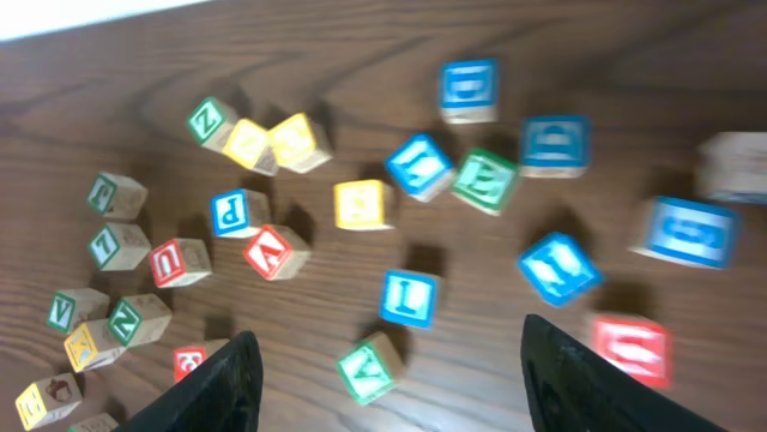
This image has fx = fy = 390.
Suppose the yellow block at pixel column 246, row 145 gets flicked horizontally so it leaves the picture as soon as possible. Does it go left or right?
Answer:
Left
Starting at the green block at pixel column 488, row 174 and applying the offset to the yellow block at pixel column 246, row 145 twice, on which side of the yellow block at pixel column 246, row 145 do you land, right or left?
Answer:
Left
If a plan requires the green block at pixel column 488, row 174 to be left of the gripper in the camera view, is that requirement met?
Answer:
No
